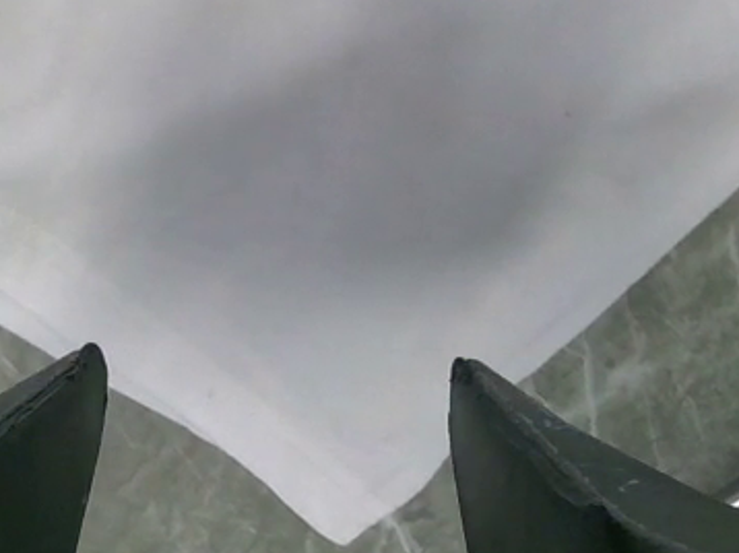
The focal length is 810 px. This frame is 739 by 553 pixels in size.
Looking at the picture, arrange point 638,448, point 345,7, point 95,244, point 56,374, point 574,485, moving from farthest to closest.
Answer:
point 638,448, point 95,244, point 345,7, point 56,374, point 574,485

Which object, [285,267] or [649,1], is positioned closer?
[649,1]

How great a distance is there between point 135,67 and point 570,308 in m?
0.114

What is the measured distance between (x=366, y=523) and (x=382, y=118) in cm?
11.6

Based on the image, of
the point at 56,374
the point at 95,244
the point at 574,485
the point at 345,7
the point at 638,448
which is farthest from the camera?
the point at 638,448

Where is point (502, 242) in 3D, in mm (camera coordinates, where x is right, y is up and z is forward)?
(30, 8, 188)

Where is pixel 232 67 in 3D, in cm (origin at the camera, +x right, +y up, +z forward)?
(-2.8, 4.3, 16.5)

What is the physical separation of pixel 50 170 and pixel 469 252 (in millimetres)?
96

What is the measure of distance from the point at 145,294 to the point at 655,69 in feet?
0.404

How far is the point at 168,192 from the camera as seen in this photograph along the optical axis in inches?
6.99

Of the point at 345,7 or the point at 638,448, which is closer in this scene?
the point at 345,7

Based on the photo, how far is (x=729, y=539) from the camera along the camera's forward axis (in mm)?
73

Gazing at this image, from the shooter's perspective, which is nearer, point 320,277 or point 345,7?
point 345,7

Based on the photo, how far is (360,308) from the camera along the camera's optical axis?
0.638 ft

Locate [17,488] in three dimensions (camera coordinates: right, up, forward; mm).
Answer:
(-47, -28, 104)

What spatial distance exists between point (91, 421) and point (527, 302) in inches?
4.14

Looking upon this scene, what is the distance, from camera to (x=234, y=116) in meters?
0.170

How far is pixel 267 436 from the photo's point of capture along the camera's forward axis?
212 mm

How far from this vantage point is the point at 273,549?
23.2cm

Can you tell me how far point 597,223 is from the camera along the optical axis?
0.615ft

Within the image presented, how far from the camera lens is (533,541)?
3.85 inches

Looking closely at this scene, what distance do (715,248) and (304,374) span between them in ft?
0.333

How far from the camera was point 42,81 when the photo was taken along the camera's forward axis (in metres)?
0.164
